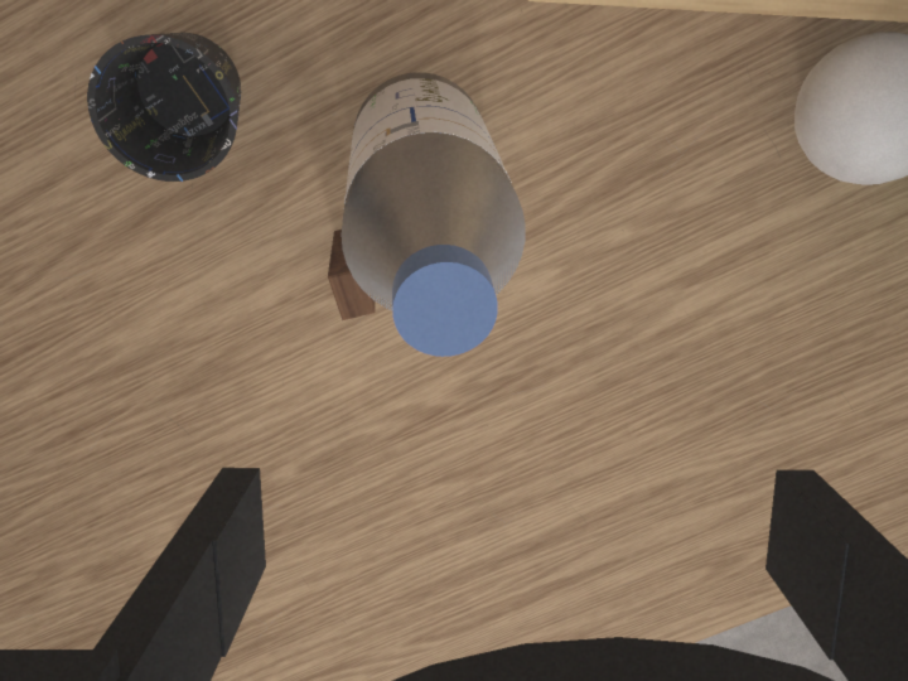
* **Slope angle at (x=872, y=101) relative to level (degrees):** 37
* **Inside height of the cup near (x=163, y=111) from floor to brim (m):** 0.044
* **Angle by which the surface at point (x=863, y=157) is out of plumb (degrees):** 52
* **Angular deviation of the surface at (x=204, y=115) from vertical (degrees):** 90
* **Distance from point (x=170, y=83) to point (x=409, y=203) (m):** 0.174
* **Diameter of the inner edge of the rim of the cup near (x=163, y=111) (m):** 0.053
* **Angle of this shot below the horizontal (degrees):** 61
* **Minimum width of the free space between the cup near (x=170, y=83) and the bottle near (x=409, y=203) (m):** 0.047
